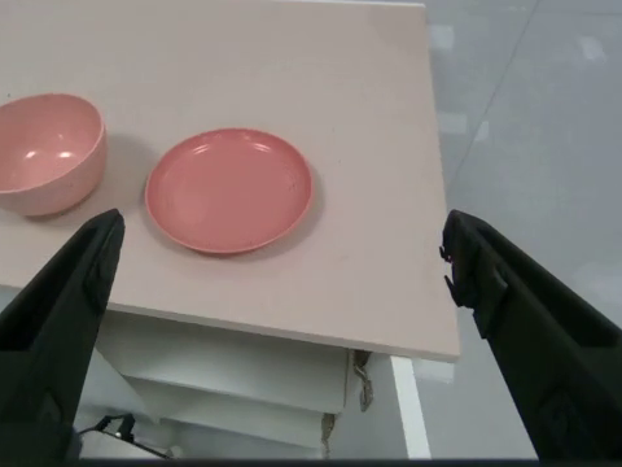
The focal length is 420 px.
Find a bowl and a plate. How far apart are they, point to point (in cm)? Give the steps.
Bowl: at (31, 149), depth ≈ 46.4 cm
Plate: at (230, 180), depth ≈ 45.2 cm
Difference in the image plane ≈ 22.3 cm
Depth difference = 46.4 - 45.2 = 1.2 cm
Straight-line distance = √(difference in the image plane² + depth difference²) = √(22.3² + 1.2²) = 22.3 cm
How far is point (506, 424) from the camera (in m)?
0.971
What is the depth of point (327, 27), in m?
0.629
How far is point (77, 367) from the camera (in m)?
0.092
